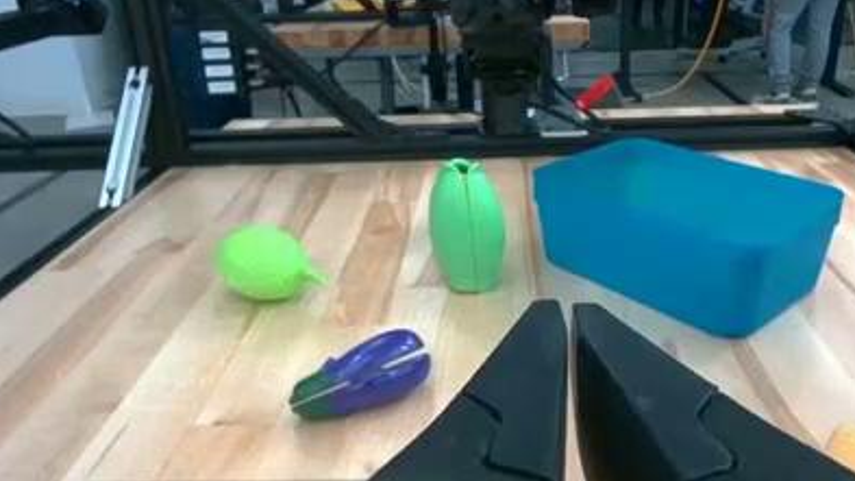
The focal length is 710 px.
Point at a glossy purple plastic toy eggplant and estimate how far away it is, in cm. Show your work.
Position in the image: (362, 379)
Edge pixels: (296, 413), (423, 349)
Size in pixels = sqrt((423 - 296)^2 + (413 - 349)^2) = 142 px
Physical size ≈ 7.1 cm
Distance from the camera = focal length * physical size / size in pixels = 710 * 7.1 / 142 = 35.5 cm
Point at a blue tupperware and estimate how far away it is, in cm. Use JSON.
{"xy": [697, 231], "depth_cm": 42.0}
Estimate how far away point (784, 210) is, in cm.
50.1
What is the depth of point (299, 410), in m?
0.35
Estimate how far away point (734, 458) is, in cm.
6.3
